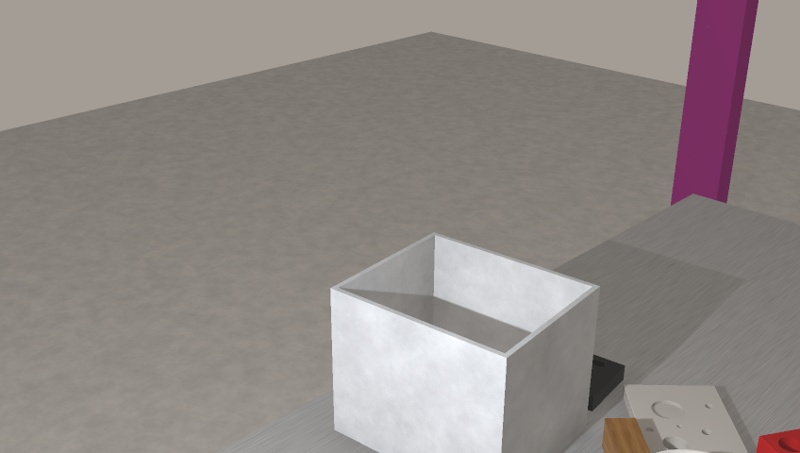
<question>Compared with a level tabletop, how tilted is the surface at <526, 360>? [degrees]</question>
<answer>90 degrees.</answer>
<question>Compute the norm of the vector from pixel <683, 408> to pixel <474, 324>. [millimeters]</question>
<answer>278 mm.</answer>
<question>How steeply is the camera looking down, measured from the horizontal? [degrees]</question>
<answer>24 degrees.</answer>
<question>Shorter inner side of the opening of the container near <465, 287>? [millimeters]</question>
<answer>184 mm.</answer>
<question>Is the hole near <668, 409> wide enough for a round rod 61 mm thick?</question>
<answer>No.</answer>
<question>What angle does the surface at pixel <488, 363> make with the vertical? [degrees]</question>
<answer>0 degrees.</answer>
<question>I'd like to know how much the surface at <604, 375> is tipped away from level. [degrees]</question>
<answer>0 degrees.</answer>
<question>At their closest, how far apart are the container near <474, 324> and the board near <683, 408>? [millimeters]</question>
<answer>58 mm.</answer>
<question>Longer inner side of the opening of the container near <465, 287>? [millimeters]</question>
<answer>224 mm.</answer>
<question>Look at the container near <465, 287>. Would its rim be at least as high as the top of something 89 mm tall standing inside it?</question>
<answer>Yes.</answer>
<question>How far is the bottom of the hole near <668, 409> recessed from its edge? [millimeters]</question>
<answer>5 mm.</answer>
